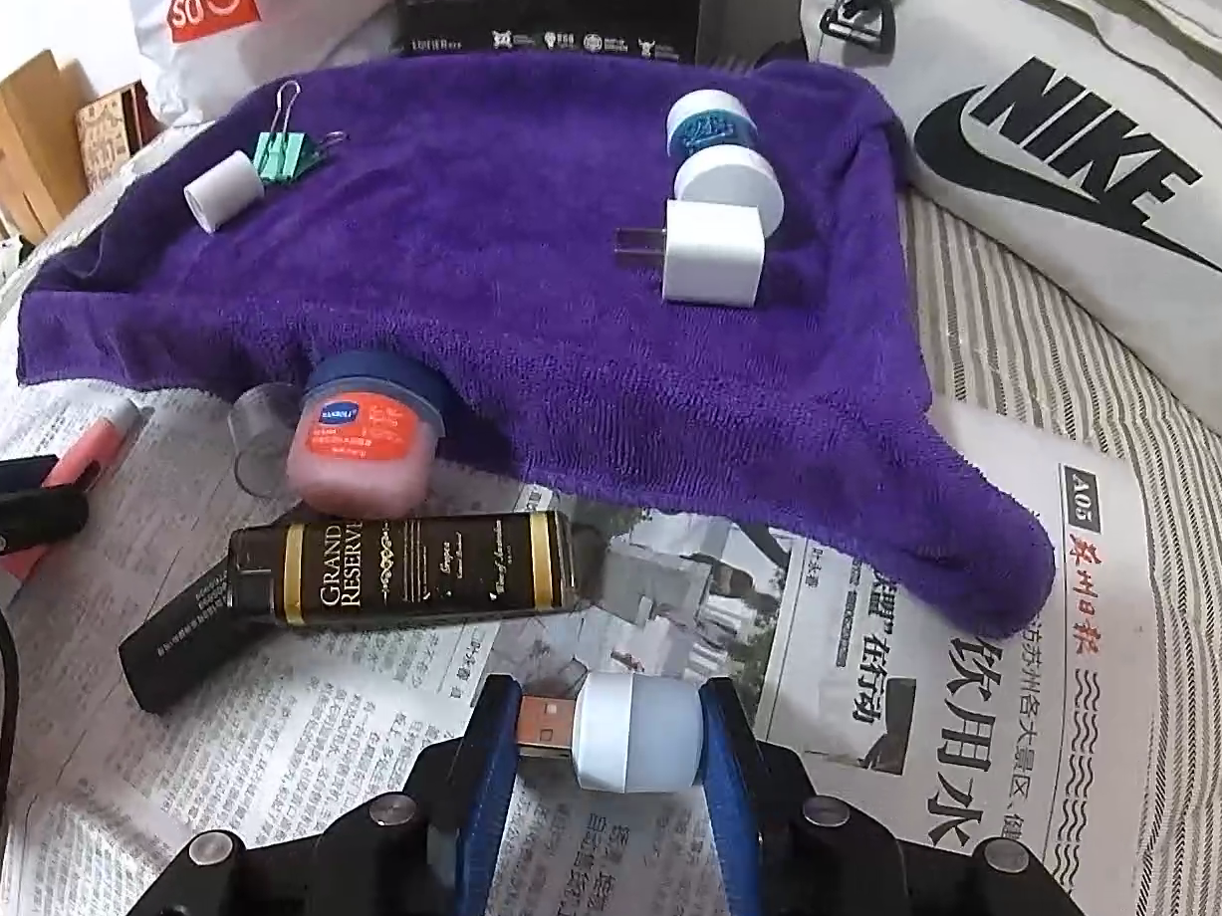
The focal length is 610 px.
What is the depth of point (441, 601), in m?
0.126
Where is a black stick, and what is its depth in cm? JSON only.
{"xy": [184, 634], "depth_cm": 12.1}
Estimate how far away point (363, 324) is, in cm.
13.0
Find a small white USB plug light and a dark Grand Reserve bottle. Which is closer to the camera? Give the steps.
Small white USB plug light: at (626, 731), depth ~ 10.4 cm
Dark Grand Reserve bottle: at (408, 570), depth ~ 12.6 cm
Compare the depths: 10.4 < 12.6
Closer: small white USB plug light
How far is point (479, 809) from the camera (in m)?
0.077
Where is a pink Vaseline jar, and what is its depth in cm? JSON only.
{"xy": [364, 450], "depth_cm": 12.2}
